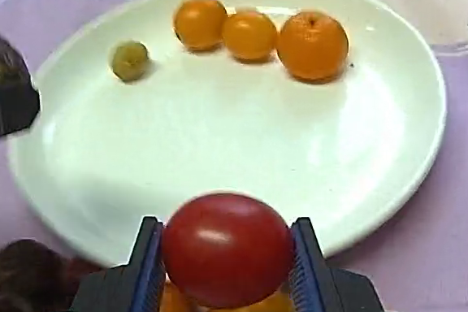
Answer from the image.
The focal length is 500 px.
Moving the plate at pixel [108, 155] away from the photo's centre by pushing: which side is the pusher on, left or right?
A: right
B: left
A: right

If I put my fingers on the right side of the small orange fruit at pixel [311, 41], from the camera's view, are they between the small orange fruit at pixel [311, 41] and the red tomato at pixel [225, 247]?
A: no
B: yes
A: no

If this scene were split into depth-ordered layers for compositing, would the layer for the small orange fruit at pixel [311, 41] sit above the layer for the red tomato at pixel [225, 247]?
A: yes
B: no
B: no

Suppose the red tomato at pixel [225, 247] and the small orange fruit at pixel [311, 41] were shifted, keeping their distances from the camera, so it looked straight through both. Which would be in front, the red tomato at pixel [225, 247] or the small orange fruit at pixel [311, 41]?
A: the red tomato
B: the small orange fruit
A: the red tomato

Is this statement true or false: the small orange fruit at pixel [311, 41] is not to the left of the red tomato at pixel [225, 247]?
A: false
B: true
B: true

